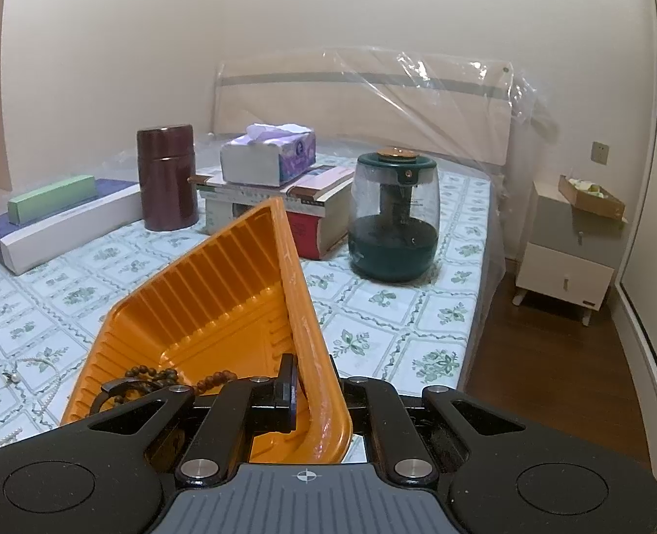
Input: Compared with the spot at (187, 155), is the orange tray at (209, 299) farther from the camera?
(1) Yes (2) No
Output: 2
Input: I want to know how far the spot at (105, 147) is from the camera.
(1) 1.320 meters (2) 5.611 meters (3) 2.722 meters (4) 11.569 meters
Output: 1
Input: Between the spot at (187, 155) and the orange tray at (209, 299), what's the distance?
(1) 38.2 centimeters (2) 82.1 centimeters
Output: 1
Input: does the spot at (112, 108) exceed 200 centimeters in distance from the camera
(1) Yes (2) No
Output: 2
